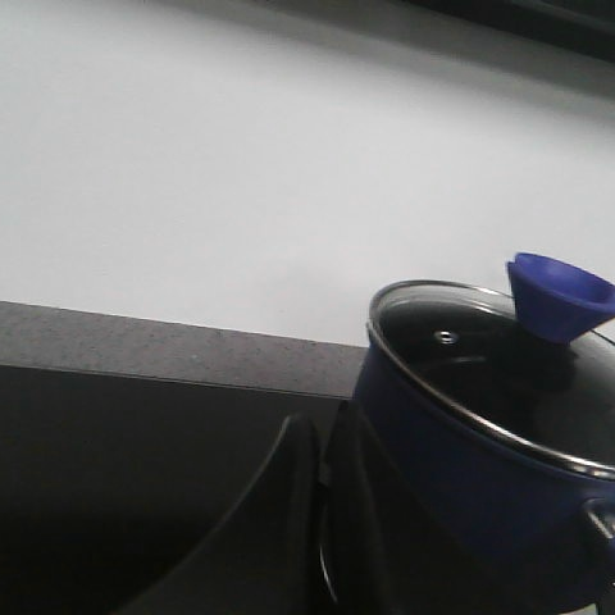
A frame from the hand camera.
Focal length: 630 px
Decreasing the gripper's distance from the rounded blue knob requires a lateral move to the right.
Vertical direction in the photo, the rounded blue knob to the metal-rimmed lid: down.
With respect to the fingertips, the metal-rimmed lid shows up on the right side of the frame.
